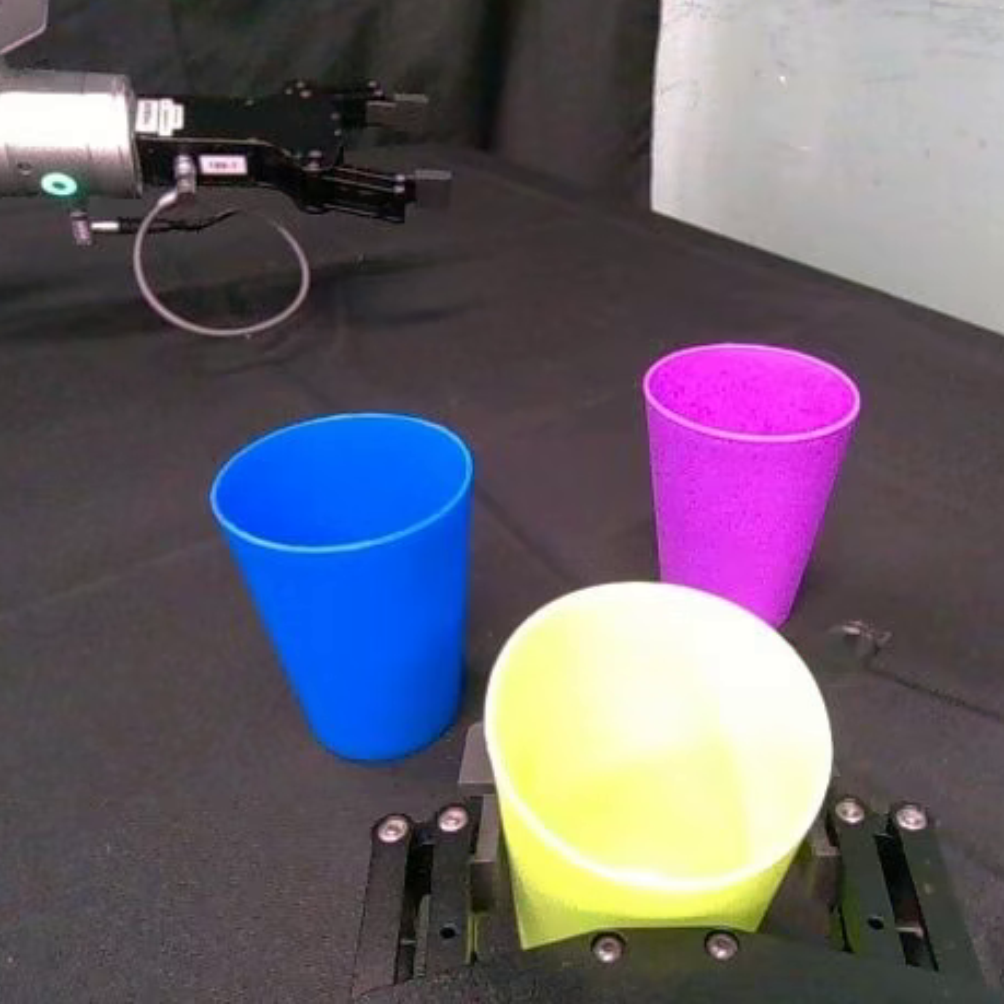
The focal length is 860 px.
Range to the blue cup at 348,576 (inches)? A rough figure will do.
approx. 8 in
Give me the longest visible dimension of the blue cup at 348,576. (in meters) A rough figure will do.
approx. 0.09 m
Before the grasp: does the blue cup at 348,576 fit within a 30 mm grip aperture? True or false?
false
